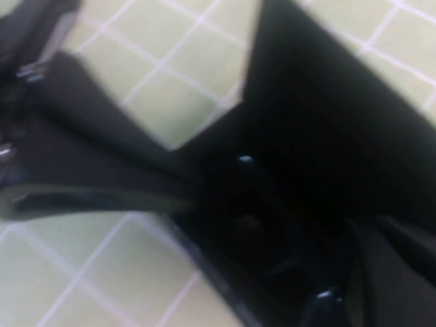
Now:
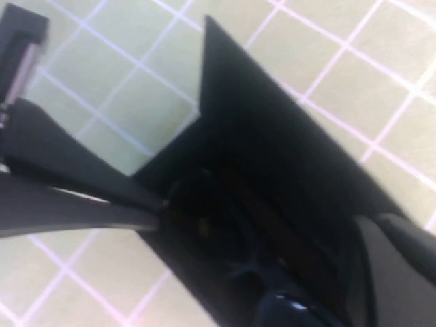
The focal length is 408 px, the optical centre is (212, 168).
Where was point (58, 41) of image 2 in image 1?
[74, 44]
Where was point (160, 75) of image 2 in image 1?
[182, 74]
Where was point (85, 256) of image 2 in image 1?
[99, 262]
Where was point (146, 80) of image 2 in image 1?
[167, 79]
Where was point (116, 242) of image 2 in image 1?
[135, 245]
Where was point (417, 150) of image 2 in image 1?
out of view
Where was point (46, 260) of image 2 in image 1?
[53, 268]
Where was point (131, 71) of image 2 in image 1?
[152, 71]
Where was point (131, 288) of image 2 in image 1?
[153, 297]
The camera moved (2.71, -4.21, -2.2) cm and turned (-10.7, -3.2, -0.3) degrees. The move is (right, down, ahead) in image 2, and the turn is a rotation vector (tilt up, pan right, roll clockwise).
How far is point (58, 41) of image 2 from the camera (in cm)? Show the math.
Match in image 1: (74, 44)
Lens distortion: small
Corrected for the turn = (74, 44) rotated by (10.7, 3.2, 0.3) degrees = (90, -43)
Shift in y = -43 − 41 = -84 px
Pixels from centre = -43 − 168 = -211 px
Depth = (focal length × move down − pixels from centre × move ahead) / shift = (408 × (-4.21) − (-211) × (-2.2)) / (-84) = (-1717.68 − 464.2) / (-84) = -2181.88 / (-84) = 26.0 cm
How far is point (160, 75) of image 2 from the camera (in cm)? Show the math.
Match in image 1: (182, 74)
Lens distortion: small
Corrected for the turn = (182, 74) rotated by (10.7, 3.2, 0.3) degrees = (204, -11)
Shift in y = -11 − 75 = -86 px
Pixels from centre = -11 − 168 = -179 px
Depth = (focal length × move down − pixels from centre × move ahead) / shift = (408 × (-4.21) − (-179) × (-2.2)) / (-86) = (-1717.68 − 393.8) / (-86) = -2111.48 / (-86) = 24.6 cm
